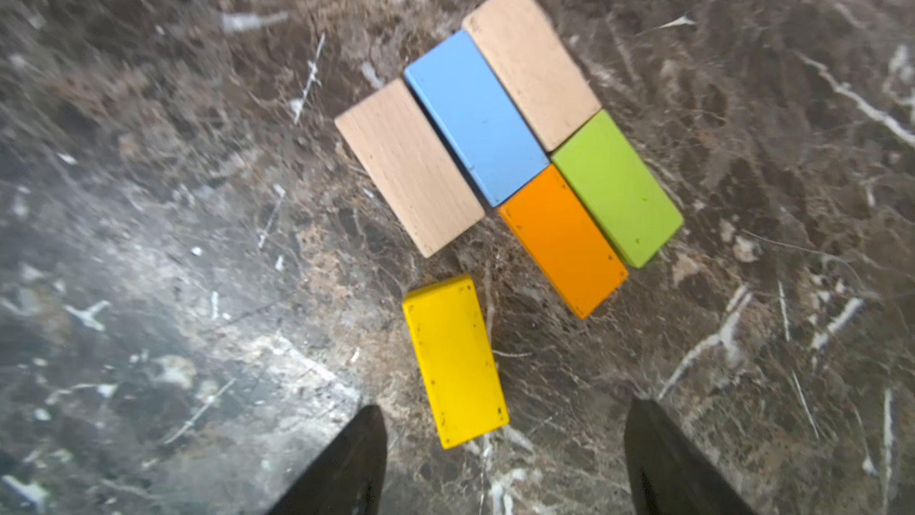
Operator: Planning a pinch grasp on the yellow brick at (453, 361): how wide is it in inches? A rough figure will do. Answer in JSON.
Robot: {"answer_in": 1}
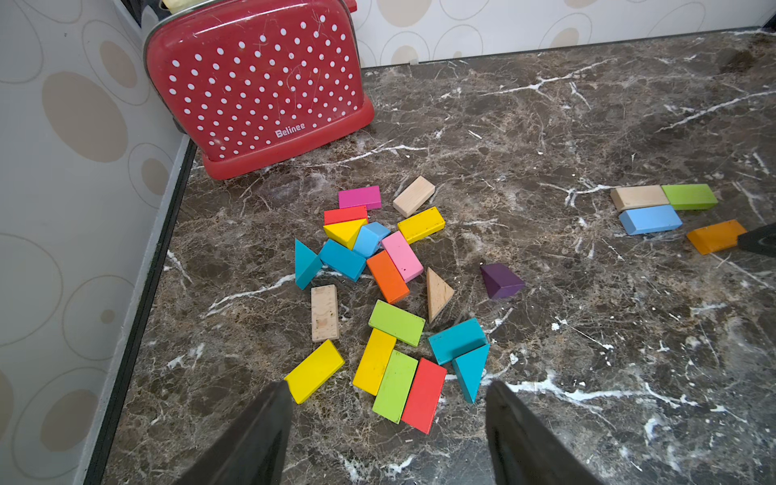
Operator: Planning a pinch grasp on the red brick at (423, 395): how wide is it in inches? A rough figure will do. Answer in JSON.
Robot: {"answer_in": 1}
